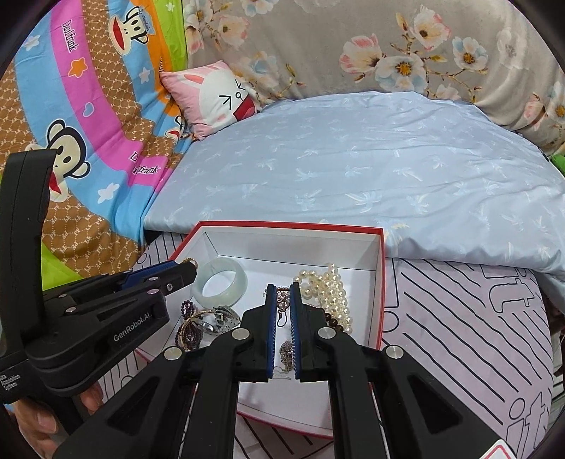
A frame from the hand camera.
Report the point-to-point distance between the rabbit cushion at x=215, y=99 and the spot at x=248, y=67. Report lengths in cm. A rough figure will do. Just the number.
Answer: 27
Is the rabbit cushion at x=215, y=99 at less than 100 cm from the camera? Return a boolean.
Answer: True
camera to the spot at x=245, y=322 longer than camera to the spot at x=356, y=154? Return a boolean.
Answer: False
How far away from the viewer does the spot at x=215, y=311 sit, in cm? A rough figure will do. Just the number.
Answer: 23
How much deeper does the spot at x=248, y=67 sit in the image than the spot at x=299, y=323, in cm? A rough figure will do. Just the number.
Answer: 68
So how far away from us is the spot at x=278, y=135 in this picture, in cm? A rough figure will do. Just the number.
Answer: 55
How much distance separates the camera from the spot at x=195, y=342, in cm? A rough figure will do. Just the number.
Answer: 21
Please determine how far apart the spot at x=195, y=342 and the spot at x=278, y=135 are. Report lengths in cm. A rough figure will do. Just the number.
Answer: 53
